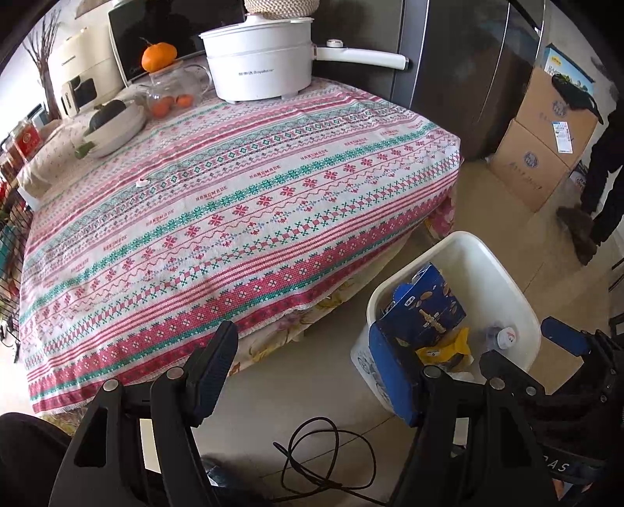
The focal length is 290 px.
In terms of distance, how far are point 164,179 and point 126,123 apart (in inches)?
10.63

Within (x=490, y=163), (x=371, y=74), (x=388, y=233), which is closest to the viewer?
(x=388, y=233)

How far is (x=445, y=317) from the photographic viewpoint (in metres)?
0.325

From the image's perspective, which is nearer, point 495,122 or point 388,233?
point 388,233

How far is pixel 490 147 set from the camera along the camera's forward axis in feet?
2.718

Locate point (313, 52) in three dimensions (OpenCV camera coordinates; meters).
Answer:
(0.010, -0.453, 0.401)

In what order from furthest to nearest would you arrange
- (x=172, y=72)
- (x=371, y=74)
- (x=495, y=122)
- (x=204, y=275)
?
(x=495, y=122) > (x=371, y=74) > (x=172, y=72) > (x=204, y=275)

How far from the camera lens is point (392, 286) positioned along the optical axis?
28.6cm

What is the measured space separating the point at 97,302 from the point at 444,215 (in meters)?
0.616

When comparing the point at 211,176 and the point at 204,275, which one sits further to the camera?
the point at 211,176

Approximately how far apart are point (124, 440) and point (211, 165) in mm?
368

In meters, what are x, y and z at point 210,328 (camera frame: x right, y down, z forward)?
(-0.094, 0.059, 0.227)

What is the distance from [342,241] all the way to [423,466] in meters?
0.246

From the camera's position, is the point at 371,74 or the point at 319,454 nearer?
the point at 319,454

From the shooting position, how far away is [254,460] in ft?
1.292

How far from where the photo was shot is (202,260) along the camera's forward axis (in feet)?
0.812

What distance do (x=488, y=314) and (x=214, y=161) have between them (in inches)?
20.10

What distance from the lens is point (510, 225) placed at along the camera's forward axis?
685mm

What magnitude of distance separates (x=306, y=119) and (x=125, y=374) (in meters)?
0.462

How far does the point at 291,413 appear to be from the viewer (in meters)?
0.455

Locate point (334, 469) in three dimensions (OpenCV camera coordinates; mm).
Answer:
(49, 396, 383)

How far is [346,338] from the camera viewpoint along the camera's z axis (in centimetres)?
54.2

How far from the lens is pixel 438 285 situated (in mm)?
290
